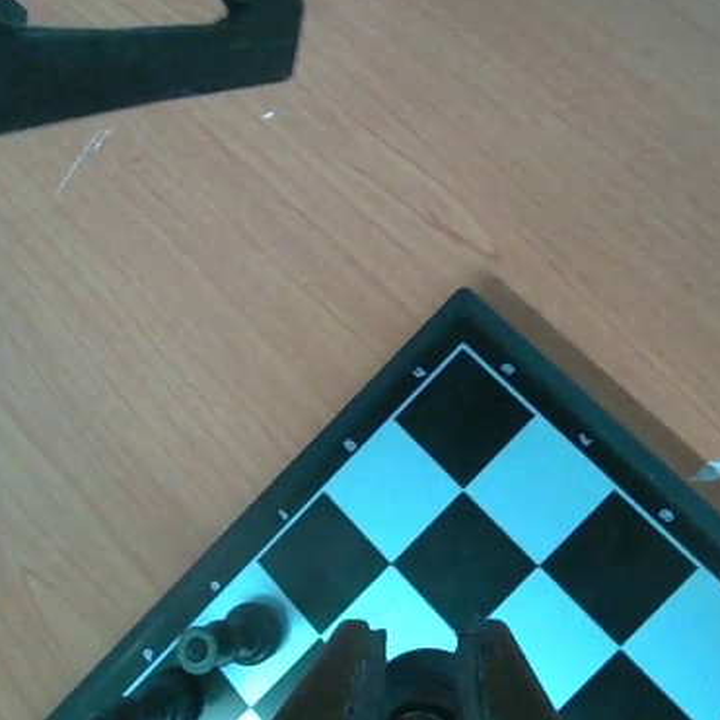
how big is the black pawn @ (250, 633) lengthwise
A) 0.100 m B) 0.033 m C) 0.057 m D) 0.173 m
B
Give me the range from the camera to the board.
A) 0.231 m B) 0.115 m
A
